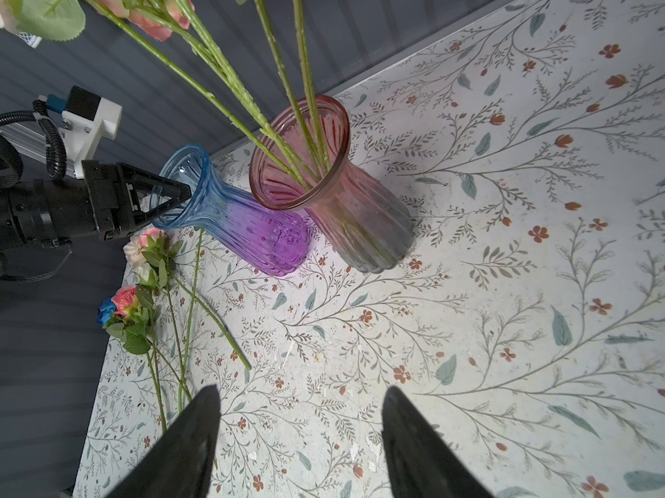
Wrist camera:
> Quick one: depth of the spot at pixel (385, 419) (inches)? Format: JSON
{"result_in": 3.8}
> the camera and the spot at pixel (306, 469) less than 19 inches apart? Format: JSON
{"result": true}
> How far back from the lens is the spot at pixel (455, 143) (inches)? Format: JSON
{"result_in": 15.7}
